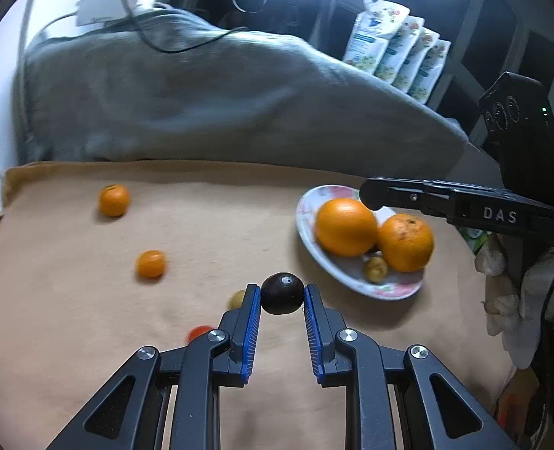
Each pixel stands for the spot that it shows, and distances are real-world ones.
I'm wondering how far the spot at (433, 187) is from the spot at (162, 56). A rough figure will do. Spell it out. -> twenty-eight centimetres
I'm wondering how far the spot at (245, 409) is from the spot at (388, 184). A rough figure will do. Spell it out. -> nineteen centimetres
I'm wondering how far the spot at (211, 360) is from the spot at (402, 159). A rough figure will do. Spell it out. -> forty-five centimetres
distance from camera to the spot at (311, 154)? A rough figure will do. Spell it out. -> thirty-three centimetres
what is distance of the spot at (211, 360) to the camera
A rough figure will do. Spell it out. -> seven centimetres
